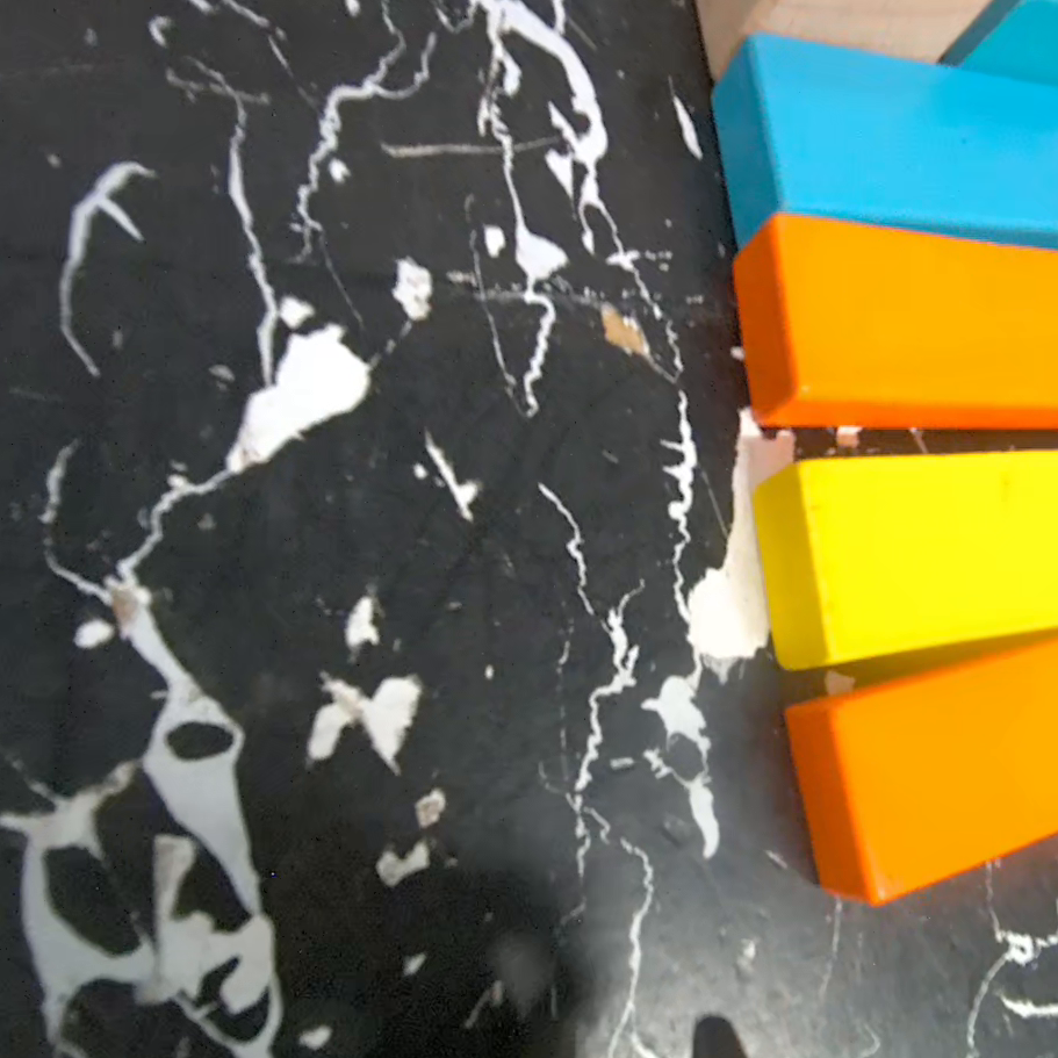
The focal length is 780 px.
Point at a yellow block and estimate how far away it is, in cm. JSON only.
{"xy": [913, 552], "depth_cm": 12.2}
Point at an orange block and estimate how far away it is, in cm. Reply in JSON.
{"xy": [967, 760], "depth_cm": 12.3}
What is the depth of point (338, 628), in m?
0.10
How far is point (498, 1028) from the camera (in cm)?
10.6
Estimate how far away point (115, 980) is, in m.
0.09
